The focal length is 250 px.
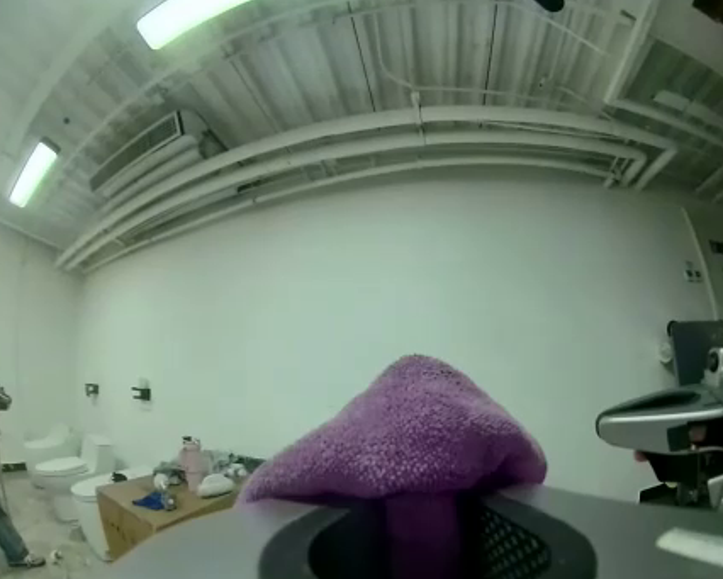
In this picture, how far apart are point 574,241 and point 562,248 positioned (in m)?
0.112

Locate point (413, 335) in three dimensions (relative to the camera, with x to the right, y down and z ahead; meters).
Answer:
(0.282, 0.249, 1.374)

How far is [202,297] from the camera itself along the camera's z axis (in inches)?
75.27

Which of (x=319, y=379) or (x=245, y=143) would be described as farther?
(x=245, y=143)

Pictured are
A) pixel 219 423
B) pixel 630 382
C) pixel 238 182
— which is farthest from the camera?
pixel 238 182

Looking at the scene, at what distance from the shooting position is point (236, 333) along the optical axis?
5.612 ft

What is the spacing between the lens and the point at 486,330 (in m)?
1.272

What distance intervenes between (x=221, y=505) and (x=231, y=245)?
1.737 meters

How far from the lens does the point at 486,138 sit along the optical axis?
4.465ft

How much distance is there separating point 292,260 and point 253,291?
1.130 feet

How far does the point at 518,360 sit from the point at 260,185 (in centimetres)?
220.4

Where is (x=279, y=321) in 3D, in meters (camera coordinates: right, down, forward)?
(-0.529, 0.195, 1.641)

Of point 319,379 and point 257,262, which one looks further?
point 257,262

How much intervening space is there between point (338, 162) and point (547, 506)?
2012 mm

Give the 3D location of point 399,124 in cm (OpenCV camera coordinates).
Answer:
(18.2, -93.9, 136.9)

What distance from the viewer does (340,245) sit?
67.18 inches

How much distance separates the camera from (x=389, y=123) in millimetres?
1361

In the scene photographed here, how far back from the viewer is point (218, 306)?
183.6 centimetres

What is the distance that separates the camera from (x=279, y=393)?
1.481m

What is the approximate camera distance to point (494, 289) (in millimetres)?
1338

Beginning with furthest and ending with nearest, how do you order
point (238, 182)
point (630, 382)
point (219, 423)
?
point (238, 182), point (219, 423), point (630, 382)

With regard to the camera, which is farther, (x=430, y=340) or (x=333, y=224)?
(x=333, y=224)

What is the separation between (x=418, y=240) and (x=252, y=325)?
1.208m
